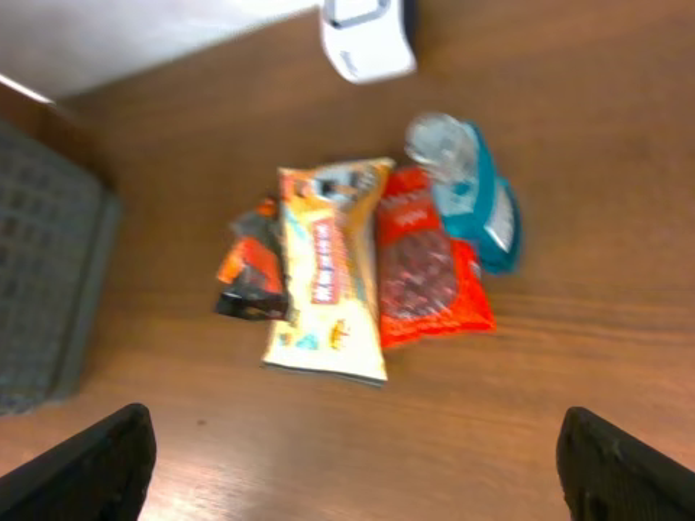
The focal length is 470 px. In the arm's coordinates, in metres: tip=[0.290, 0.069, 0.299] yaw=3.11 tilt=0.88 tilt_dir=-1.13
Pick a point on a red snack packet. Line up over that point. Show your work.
Red snack packet: at (433, 295)
Going straight down, the gripper lands at: (554, 423)
Offset right in the image ≈ -0.079 m
Offset up in the image ≈ 0.102 m
Image right, in the arm's axes = (cos(yaw), sin(yaw)) = (cos(3.11), sin(3.11)) = (-1.000, 0.032)
Image up, in the arm's axes = (-sin(yaw), cos(yaw)) = (-0.032, -1.000)
Move = offset right × image right + offset up × image up = -0.079 × (-1.000, 0.032) + 0.102 × (-0.032, -1.000) = (0.076, -0.105) m
Goal = tip + move = (0.290, 0.069) + (0.076, -0.105) = (0.366, -0.036) m
Length of the move = √(0.076² + (-0.105)²) = 0.130 m
Lined up to begin with (within 0.02 m)? 0.130 ≥ 0.02, so no
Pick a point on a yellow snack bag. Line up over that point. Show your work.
Yellow snack bag: at (326, 339)
Going straight down, the gripper lands at: (554, 423)
Offset right in the image ≈ -0.187 m
Offset up in the image ≈ 0.073 m
Image right, in the arm's axes = (cos(yaw), sin(yaw)) = (cos(3.11), sin(3.11)) = (-1.000, 0.032)
Image up, in the arm's axes = (-sin(yaw), cos(yaw)) = (-0.032, -1.000)
Move = offset right × image right + offset up × image up = -0.187 × (-1.000, 0.032) + 0.073 × (-0.032, -1.000) = (0.185, -0.079) m
Goal = tip + move = (0.290, 0.069) + (0.185, -0.079) = (0.475, -0.010) m
Length of the move = √(0.185² + (-0.079)²) = 0.201 m
Lined up to begin with (within 0.02 m)? 0.201 ≥ 0.02, so no
